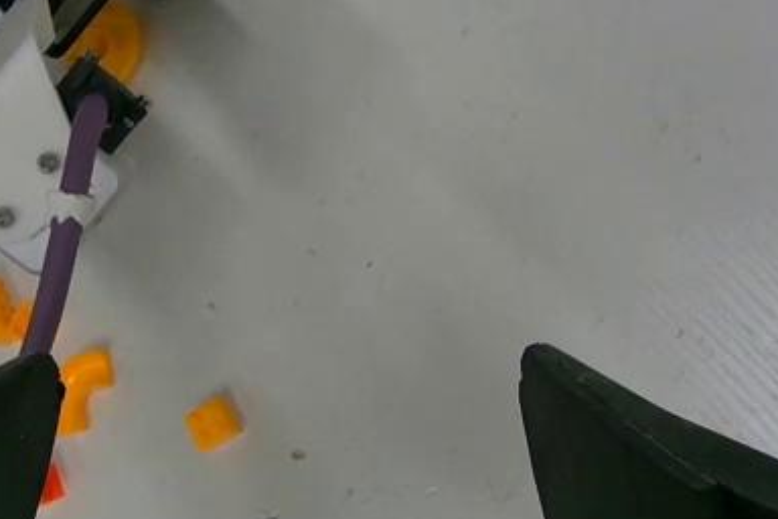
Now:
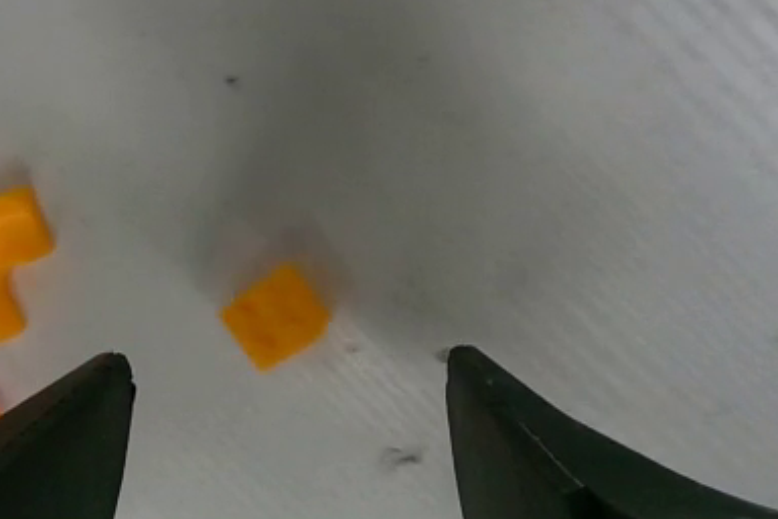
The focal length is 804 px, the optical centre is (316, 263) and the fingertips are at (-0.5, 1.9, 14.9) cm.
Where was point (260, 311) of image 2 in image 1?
[203, 417]
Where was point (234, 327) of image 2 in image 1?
[189, 424]
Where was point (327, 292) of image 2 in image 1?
[241, 414]
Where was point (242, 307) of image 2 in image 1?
[195, 414]
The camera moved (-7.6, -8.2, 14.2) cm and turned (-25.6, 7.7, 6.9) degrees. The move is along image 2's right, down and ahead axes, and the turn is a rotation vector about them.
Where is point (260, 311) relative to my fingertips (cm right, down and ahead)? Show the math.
In image 1: (203, 417)
Lens distortion: small
Without the rotation = (203, 417) rotated by (25.6, -7.7, -6.9) degrees = (84, 71)
Parallax in y = 71 - 311 = -240 px
Pixels from centre = 71 - 263 = -192 px
Depth = (focal length * move down - pixels from centre * move ahead) / parallax = (804 * (-8.2) - (-192) * 14.2) / (-240) = (-6592.8 - (-2726.4)) / (-240) = -3866.4 / (-240) = 16.1 cm
Right of the camera = (x - centre x) * depth / focal length = (260 - 316) * 16.1 / 804 = -1.1 cm
Down from the camera = (y - centre y) * depth / focal length = (311 - 263) * 16.1 / 804 = 1.0 cm
From the fingertips = (right, down, depth) - fingertips = (-1.1, 1.0, 16.1) - (-0.5, 1.9, 14.9) = (-0.6, -0.9, 1.2) cm
Between the fingers? no
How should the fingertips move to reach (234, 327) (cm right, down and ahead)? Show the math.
In image 1: (189, 424)
Lens distortion: small
Without the rotation = (189, 424) rotated by (25.6, -7.7, -6.9) degrees = (71, 80)
Parallax in y = 80 - 327 = -247 px
Pixels from centre = 80 - 263 = -183 px
Depth = (focal length * move down - pixels from centre * move ahead) / parallax = (804 * (-8.2) - (-183) * 14.2) / (-247) = (-6592.8 - (-2598.6)) / (-247) = -3994.2 / (-247) = 16.2 cm
Right of the camera = (x - centre x) * depth / focal length = (234 - 316) * 16.2 / 804 = -1.7 cm
Down from the camera = (y - centre y) * depth / focal length = (327 - 263) * 16.2 / 804 = 1.3 cm
From the fingertips = (right, down, depth) - fingertips = (-1.7, 1.3, 16.2) - (-0.5, 1.9, 14.9) = (-1.2, -0.6, 1.3) cm
Between the fingers? maybe
